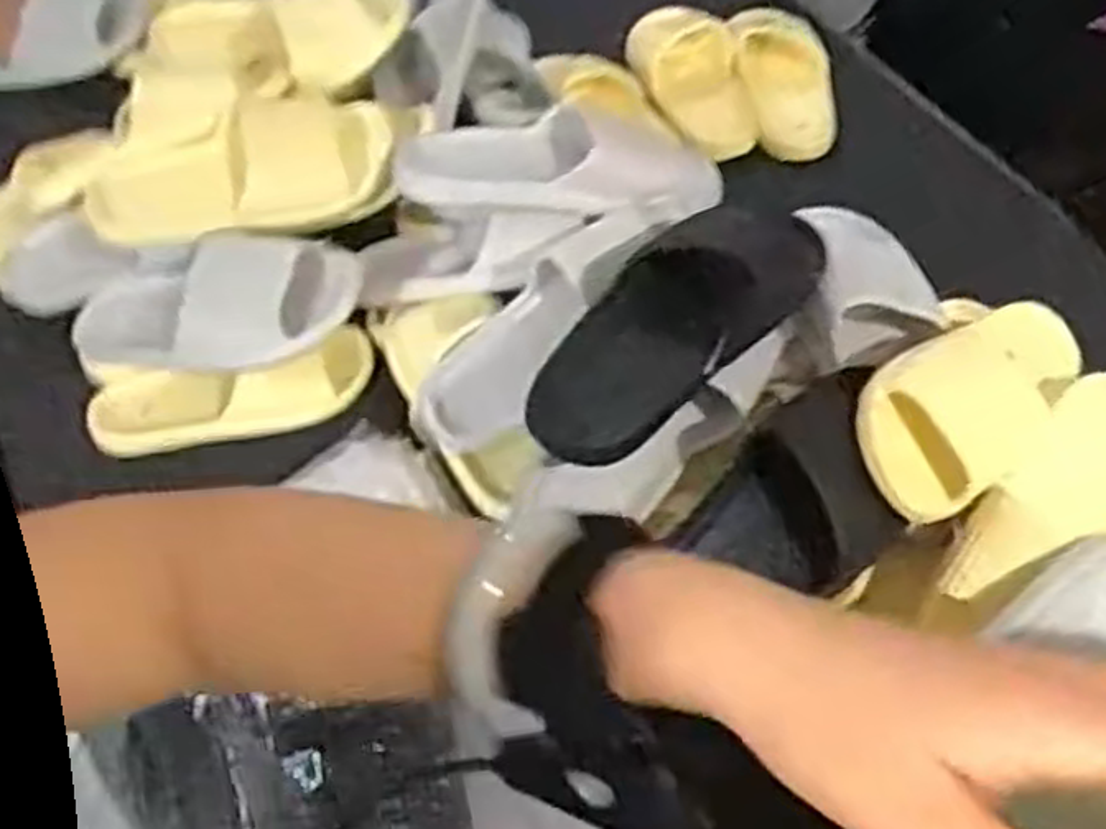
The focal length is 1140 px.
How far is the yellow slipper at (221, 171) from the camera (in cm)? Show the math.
Edges: (84, 188), (389, 164)
Actual size across the line of sight ≈ 27.2 cm
Apparent size = √((389 - 84)² + (188 - 164)²) = 306 px
Depth = focal length × actual size / apparent size = 1140 × 27.2 / 306 = 101.3 cm
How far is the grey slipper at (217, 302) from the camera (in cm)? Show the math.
Edges: (84, 304), (356, 302)
Actual size across the line of sight ≈ 23.4 cm
Apparent size = √((356 - 84)² + (304 - 302)²) = 272 px
Depth = focal length × actual size / apparent size = 1140 × 23.4 / 272 = 98.1 cm
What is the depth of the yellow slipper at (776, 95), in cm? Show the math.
Edges: (769, 8), (808, 162)
Actual size across the line of sight ≈ 17.6 cm
Apparent size = √((808 - 769)² + (162 - 8)²) = 159 px
Depth = focal length × actual size / apparent size = 1140 × 17.6 / 159 = 126.2 cm
